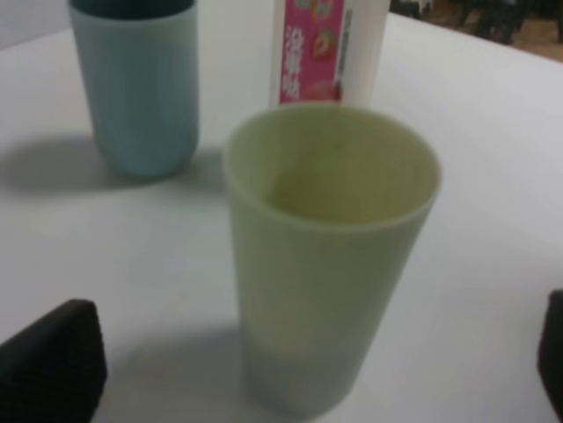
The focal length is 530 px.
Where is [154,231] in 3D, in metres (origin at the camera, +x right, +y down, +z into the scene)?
(-0.084, 0.016, 0.354)

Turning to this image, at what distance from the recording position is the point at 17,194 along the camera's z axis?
1.214 feet

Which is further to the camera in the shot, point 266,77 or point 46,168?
point 266,77

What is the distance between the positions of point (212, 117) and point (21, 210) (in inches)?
7.10

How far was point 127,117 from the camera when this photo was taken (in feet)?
1.178

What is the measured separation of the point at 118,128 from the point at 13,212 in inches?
3.43

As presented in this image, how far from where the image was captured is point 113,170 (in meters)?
0.397

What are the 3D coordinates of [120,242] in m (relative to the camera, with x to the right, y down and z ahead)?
(-0.102, 0.023, 0.342)

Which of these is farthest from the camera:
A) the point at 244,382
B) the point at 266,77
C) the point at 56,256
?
the point at 266,77

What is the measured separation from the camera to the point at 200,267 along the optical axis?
331 mm

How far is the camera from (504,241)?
1.201ft

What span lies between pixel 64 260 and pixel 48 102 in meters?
0.207

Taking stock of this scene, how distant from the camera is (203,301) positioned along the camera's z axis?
309 mm

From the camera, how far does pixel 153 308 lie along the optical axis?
0.301 metres

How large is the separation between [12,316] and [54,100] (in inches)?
9.83

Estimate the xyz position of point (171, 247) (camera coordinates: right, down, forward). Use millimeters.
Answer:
(-71, 26, 343)

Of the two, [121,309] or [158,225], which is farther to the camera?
[158,225]

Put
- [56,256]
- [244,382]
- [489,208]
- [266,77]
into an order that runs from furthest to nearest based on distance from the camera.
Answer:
[266,77] → [489,208] → [56,256] → [244,382]

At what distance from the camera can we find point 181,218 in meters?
0.366

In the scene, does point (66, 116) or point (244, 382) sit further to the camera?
point (66, 116)

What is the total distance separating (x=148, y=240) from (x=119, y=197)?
5.0 centimetres

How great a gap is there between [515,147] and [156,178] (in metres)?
0.304

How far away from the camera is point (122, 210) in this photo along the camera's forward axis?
36.8cm
